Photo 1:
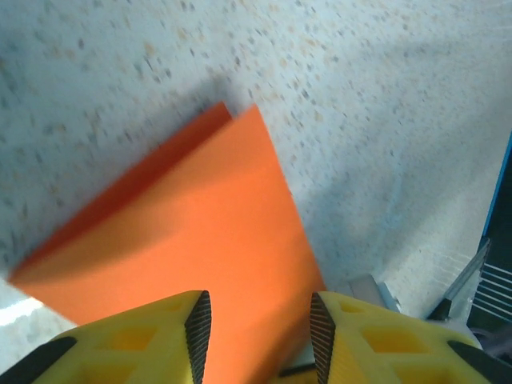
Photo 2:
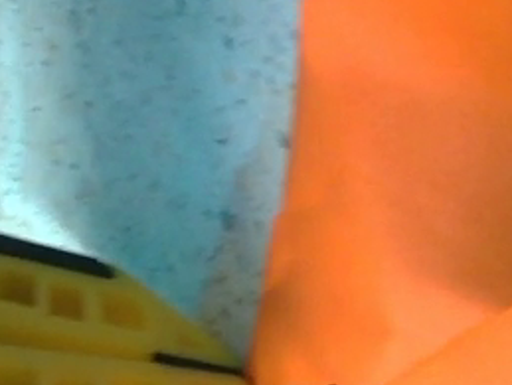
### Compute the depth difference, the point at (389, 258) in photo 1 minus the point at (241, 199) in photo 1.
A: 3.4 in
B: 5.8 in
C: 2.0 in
B

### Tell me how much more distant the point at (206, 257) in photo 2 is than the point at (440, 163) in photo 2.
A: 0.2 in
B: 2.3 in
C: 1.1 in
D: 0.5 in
B

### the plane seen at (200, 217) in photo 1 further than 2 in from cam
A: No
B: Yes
B

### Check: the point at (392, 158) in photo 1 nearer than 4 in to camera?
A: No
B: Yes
A

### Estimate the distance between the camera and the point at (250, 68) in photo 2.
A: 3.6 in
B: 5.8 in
B

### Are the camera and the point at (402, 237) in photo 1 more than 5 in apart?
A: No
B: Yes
B

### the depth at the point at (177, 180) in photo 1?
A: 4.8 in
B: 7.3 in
A

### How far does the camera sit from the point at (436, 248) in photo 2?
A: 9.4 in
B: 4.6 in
B

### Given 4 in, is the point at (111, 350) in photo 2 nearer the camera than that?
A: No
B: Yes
A

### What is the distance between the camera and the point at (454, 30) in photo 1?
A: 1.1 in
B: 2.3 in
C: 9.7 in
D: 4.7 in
C

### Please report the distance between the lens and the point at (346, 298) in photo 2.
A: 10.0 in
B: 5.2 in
B

